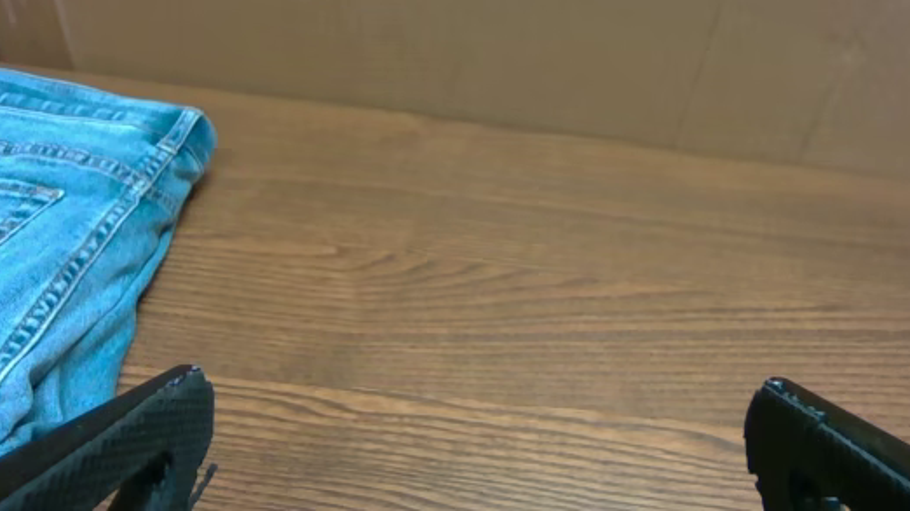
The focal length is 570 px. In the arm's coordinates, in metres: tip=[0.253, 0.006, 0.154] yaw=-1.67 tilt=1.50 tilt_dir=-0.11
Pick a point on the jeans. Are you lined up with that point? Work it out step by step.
Jeans: pixel (67, 163)
Where the gripper would land if lowered straight down: below the image
Offset right in the image ≈ -0.247 m
Offset up in the image ≈ 0.249 m
Image right, in the arm's axes = (cos(yaw), sin(yaw)) = (cos(-1.67), sin(-1.67)) = (-0.099, -0.995)
Image up, in the arm's axes = (-sin(yaw), cos(yaw)) = (0.995, -0.099)
Move = offset right × image right + offset up × image up = -0.247 × (-0.099, -0.995) + 0.249 × (0.995, -0.099) = (0.272, 0.221) m
New position = tip + move = (0.253, 0.006) + (0.272, 0.221) = (0.525, 0.227) m
Distance to move = √(0.272² + 0.221²) = 0.350 m
Lined up (within 0.02 m)? 0.350 ≥ 0.02, so no
